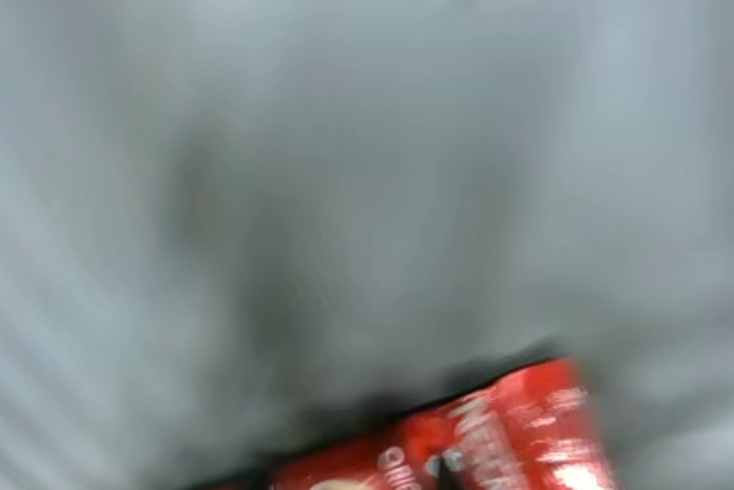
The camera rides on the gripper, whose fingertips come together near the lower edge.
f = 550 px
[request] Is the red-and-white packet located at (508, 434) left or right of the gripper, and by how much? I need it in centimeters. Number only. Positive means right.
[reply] 3.0
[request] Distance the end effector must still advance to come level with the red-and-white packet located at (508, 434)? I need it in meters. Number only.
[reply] 0.011
